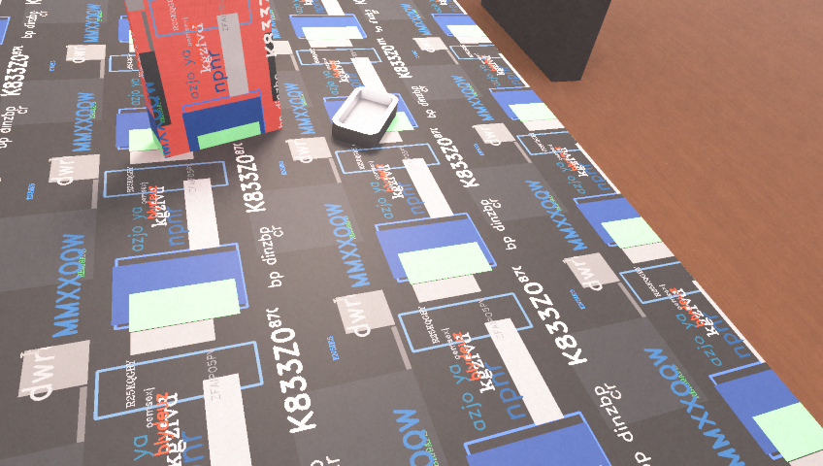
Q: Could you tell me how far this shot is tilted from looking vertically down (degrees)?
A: 46
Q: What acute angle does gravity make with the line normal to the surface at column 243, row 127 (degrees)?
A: 79
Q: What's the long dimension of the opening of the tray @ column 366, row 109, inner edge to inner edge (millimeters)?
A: 62
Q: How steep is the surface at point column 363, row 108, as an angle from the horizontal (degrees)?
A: 0
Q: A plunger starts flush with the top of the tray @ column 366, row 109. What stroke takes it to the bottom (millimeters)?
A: 10
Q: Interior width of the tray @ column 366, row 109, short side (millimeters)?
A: 33
